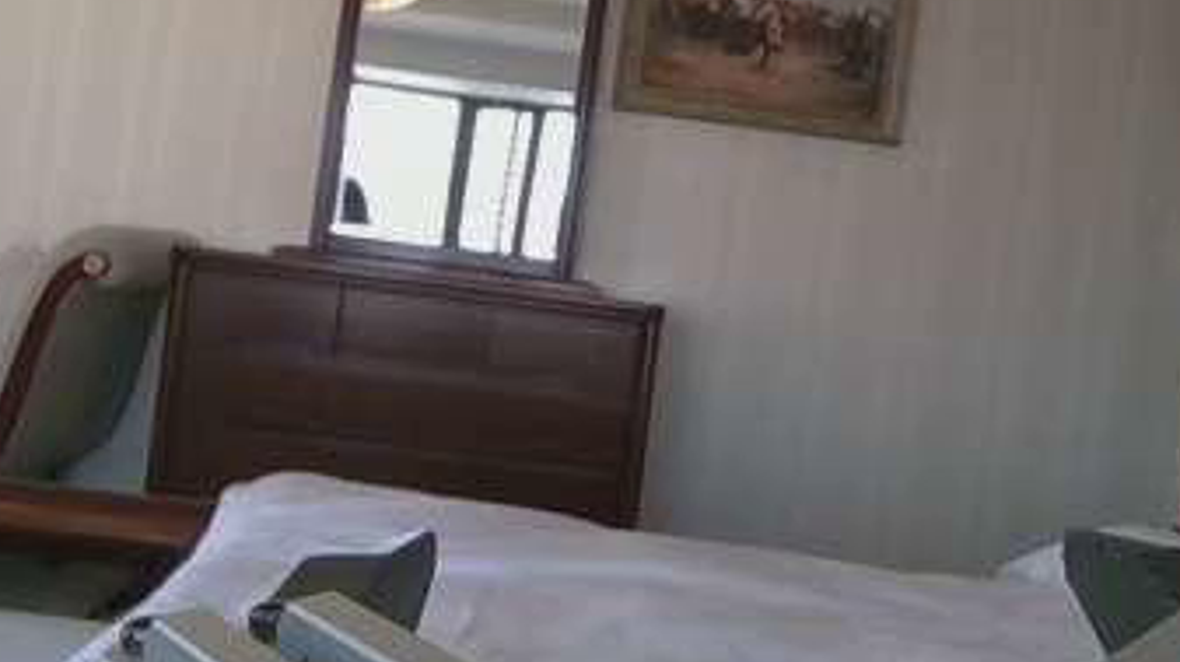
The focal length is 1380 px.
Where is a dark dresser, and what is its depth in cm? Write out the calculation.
Pixel: (456, 383)
Endpoints: (161, 366), (650, 401)
Span in the image = sqrt((650 - 161)^2 + (401 - 366)^2) = 490 px
Actual span ≈ 113.5 cm
Depth = focal length * actual span / span in the image = 1380 * 113.5 / 490 = 319.7 cm
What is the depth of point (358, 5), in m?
3.637
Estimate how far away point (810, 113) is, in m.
3.767
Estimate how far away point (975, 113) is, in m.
3.808
